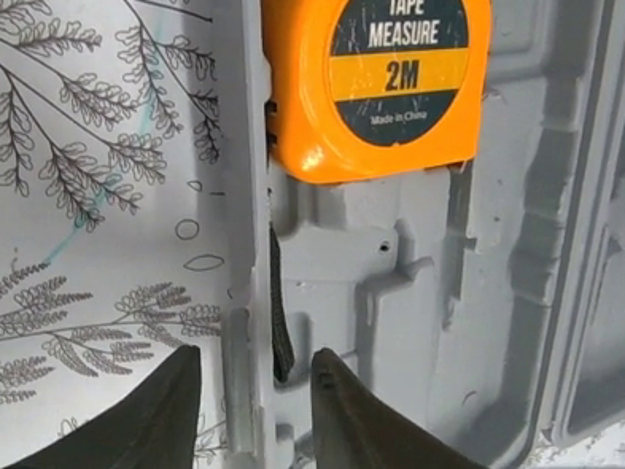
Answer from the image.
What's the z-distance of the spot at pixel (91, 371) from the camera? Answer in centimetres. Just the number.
15.7
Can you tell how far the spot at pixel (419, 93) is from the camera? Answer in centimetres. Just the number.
15.2
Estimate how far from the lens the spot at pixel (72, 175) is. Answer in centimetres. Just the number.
14.0
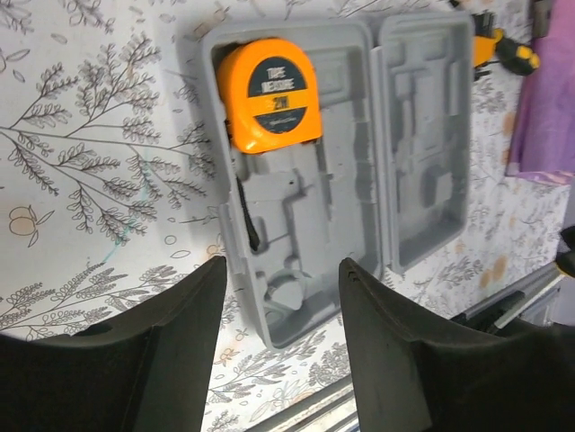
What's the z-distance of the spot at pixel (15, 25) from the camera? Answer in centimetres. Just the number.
14.2
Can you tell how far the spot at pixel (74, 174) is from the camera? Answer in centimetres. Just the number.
16.5
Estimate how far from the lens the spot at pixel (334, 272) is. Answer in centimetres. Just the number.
27.8
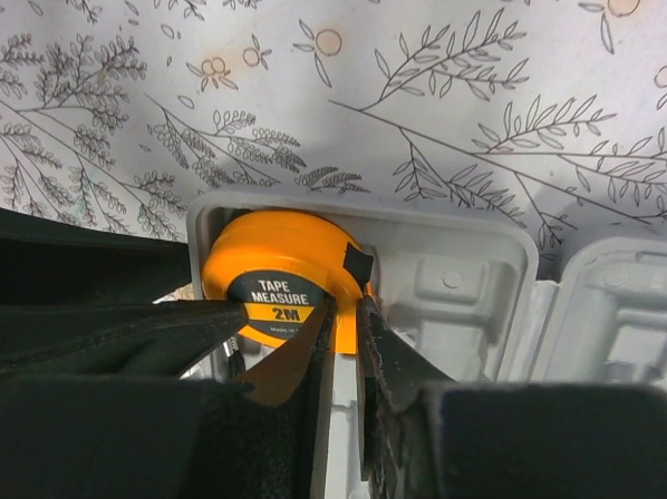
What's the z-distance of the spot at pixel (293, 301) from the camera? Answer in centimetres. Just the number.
15.3
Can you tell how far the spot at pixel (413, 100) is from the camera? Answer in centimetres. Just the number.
14.5
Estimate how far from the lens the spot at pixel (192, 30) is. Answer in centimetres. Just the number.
14.9
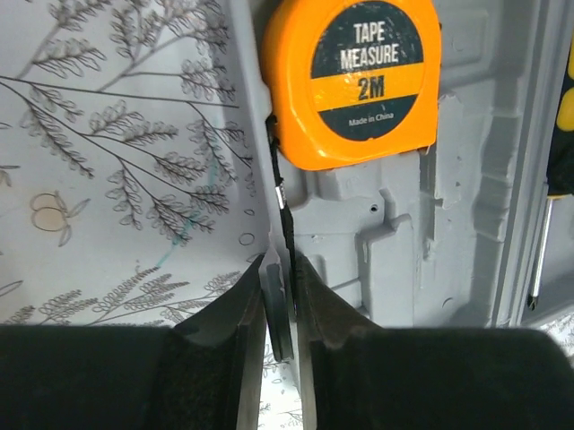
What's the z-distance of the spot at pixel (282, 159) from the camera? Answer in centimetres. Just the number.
12.9
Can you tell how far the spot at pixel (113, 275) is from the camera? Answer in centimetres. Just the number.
12.9
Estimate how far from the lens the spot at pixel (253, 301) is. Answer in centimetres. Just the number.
9.4
